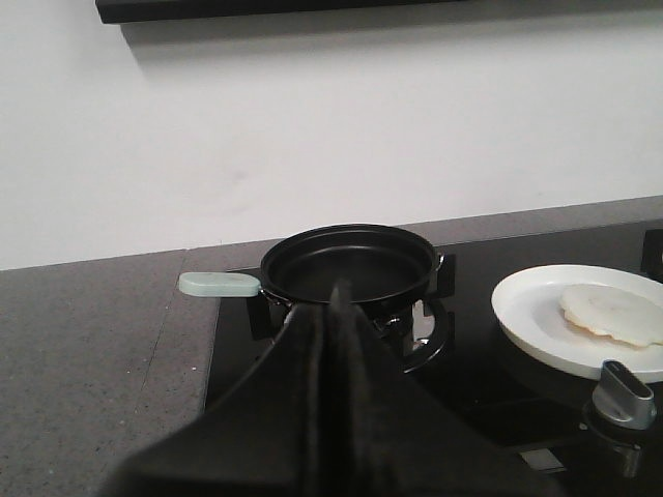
What's farther from the viewpoint: the surface at (324,286) or the surface at (354,119)?
=> surface at (354,119)
What's farther from the viewpoint: the surface at (480,417) or the surface at (428,255)?
=> surface at (428,255)
What's farther from the viewpoint: the surface at (243,241) or the surface at (189,49)?
=> surface at (243,241)
At what distance from the camera does the surface at (461,128) appear, in m?
=> 0.743
